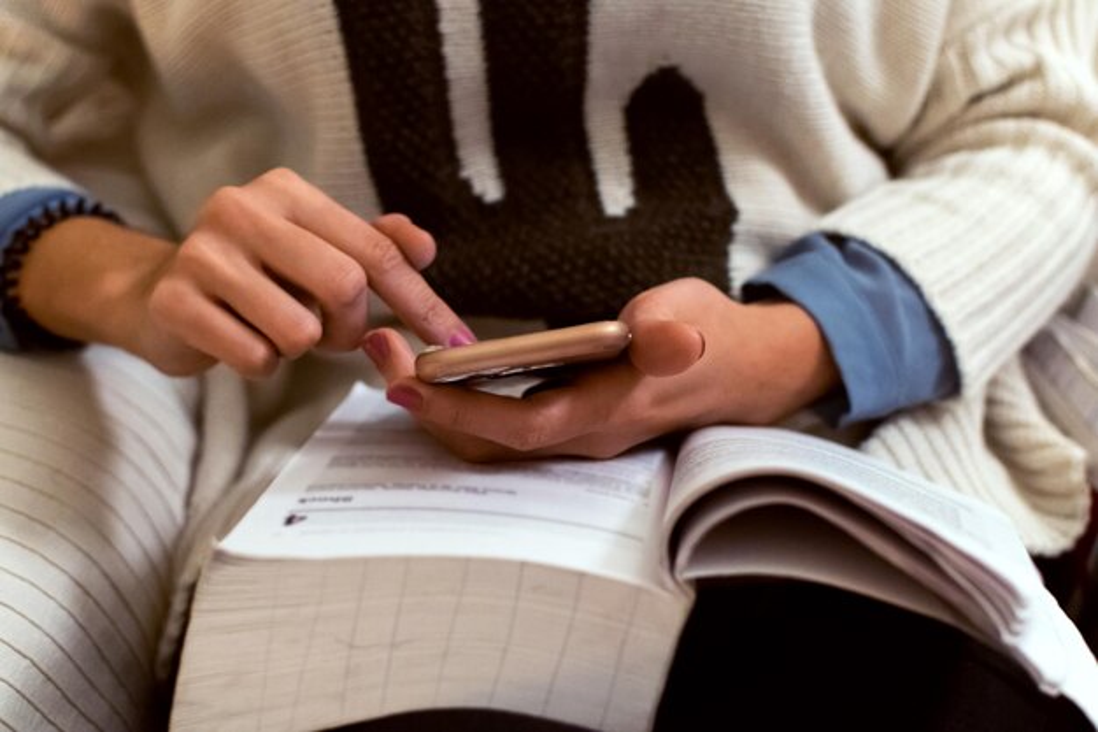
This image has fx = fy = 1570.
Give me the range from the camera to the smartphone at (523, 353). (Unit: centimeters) 53.7 cm
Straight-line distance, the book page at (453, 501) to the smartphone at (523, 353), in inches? 3.0 in
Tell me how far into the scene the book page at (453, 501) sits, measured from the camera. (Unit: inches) 23.0 in
